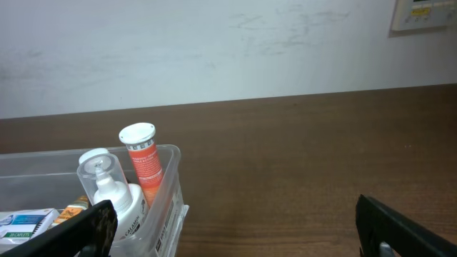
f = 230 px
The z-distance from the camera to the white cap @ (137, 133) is 226 millimetres.
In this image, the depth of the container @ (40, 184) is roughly 313 millimetres.
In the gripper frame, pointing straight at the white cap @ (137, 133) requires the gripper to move down.
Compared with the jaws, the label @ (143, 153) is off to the left.
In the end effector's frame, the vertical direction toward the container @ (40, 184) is down.
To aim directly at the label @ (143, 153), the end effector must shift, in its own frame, down.
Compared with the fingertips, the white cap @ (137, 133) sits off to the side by 88 millimetres left.
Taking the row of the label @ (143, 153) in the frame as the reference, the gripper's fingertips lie below it.
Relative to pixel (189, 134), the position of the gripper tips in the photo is lower.
